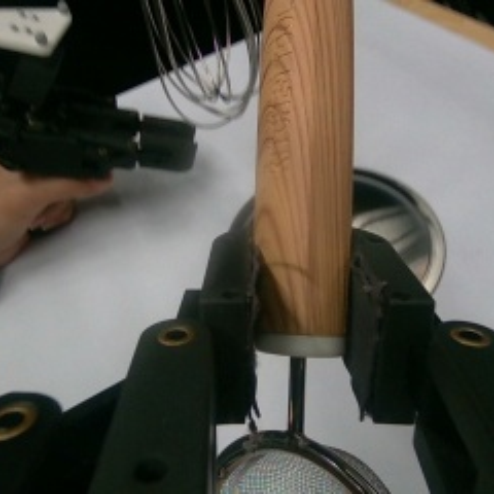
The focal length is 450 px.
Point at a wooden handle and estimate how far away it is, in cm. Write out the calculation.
Pixel: (303, 200)
Edge pixels: (259, 176), (351, 178)
Size in pixels = √((351 − 259)² + (178 − 176)²) = 92 px
Physical size ≈ 2.1 cm
Distance from the camera = focal length × physical size ÷ size in pixels = 450 × 2.1 ÷ 92 = 10.3 cm
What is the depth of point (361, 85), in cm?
41.3
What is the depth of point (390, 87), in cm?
40.4
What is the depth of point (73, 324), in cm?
30.5
